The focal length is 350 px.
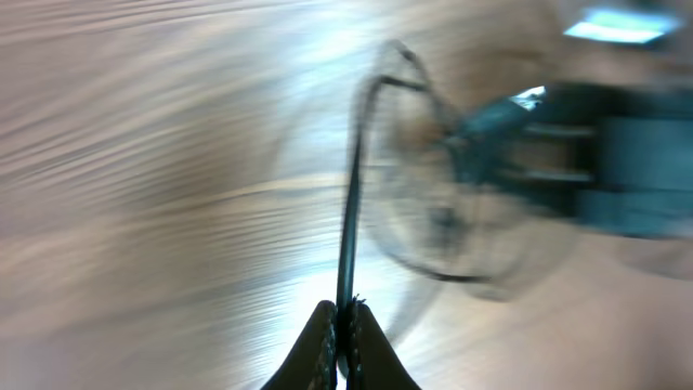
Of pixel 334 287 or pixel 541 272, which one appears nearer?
pixel 334 287

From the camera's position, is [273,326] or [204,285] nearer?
[204,285]

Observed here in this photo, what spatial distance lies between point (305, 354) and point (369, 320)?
0.020 metres

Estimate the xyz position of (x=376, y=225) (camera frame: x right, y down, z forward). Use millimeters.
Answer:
(25, 26, 302)

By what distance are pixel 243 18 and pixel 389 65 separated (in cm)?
11.4

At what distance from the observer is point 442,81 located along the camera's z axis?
0.294 metres

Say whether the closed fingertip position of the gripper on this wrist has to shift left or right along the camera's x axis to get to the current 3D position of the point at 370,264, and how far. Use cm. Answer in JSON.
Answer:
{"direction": "right", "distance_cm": 2.1}

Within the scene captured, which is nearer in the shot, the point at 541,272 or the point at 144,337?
the point at 144,337

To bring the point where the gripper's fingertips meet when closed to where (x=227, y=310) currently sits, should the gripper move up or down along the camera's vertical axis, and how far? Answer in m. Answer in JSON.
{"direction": "down", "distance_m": 0.058}

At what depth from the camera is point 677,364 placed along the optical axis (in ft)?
1.459

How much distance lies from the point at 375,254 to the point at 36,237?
24.7 cm

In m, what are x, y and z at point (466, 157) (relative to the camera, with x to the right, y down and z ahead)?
(0.105, -0.034, 0.312)

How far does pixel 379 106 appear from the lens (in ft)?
0.933

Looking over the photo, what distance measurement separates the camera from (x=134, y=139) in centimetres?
24.3

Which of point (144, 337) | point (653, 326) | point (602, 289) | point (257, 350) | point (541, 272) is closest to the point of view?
point (144, 337)

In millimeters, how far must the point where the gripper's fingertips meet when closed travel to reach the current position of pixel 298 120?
200

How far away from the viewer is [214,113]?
253 millimetres

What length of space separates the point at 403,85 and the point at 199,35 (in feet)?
0.510

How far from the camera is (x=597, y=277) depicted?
1.253ft

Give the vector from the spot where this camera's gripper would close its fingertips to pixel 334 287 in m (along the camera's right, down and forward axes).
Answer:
(-0.011, 0.045, 0.208)

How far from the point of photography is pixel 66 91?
227 millimetres

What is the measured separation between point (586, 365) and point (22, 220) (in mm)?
552

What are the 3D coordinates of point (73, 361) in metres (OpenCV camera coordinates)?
(-0.204, 0.123, 0.258)

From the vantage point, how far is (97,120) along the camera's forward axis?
0.235 meters

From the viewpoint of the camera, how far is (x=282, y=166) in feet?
0.893

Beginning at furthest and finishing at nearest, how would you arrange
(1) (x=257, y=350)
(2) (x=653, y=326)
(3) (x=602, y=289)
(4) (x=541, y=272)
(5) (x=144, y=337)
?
1. (2) (x=653, y=326)
2. (3) (x=602, y=289)
3. (4) (x=541, y=272)
4. (1) (x=257, y=350)
5. (5) (x=144, y=337)

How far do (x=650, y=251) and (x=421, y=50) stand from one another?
35.6 cm
